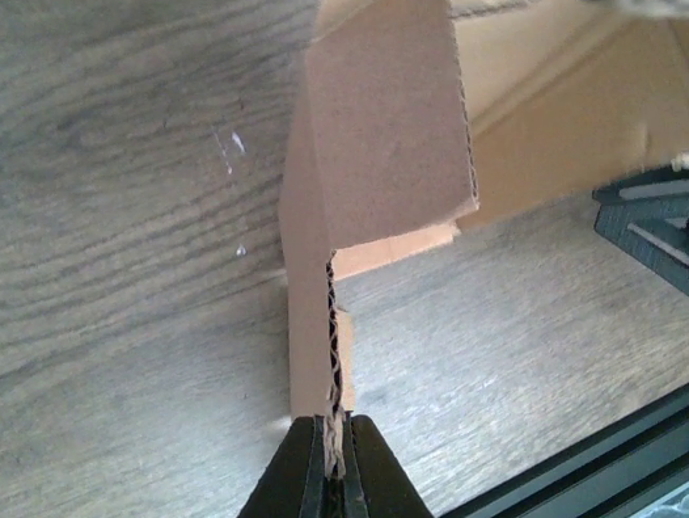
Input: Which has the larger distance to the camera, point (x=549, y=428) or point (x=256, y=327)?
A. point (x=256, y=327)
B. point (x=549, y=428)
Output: B. point (x=549, y=428)
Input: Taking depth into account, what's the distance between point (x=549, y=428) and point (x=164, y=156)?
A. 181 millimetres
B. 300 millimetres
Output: B. 300 millimetres
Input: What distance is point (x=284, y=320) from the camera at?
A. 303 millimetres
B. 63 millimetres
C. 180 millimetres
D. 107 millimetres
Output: A. 303 millimetres
